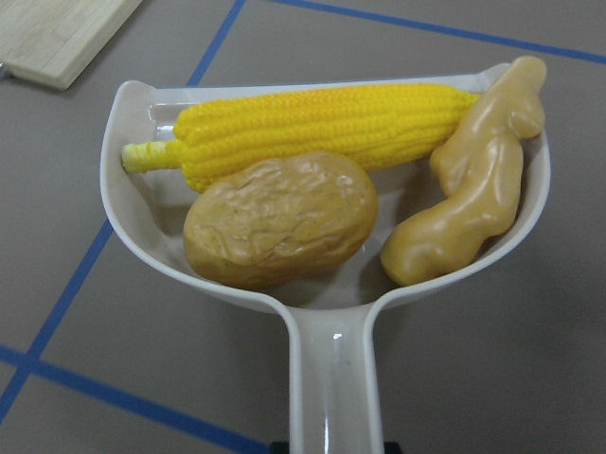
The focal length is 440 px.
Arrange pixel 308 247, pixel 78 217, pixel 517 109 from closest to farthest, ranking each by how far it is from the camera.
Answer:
pixel 308 247
pixel 517 109
pixel 78 217

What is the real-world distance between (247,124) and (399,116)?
75 millimetres

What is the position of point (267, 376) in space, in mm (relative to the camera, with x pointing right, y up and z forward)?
(-23, -93, 279)

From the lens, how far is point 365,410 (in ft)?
0.476

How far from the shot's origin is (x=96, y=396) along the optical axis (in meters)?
0.282

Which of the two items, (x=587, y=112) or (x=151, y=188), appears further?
(x=587, y=112)

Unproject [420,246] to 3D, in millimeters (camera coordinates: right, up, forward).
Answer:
(53, -8, 197)

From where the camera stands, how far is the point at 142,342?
292mm

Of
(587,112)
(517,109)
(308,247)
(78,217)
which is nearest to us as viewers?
(308,247)

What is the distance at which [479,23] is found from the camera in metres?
0.425

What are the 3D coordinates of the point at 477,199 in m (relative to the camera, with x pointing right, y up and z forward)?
(0.077, 0.014, 0.196)

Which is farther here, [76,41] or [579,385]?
[76,41]

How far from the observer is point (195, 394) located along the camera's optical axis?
27.6cm

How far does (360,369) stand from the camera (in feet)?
0.492

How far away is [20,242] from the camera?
1.097ft

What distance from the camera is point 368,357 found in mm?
151

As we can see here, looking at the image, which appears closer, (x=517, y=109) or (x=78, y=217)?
(x=517, y=109)

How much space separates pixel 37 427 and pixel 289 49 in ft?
1.189

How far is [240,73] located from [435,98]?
232 millimetres

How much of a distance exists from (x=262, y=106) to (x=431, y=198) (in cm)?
10.1

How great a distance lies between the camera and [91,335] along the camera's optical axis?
0.296m

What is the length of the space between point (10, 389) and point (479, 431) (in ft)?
0.983

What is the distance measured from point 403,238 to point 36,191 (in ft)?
0.996
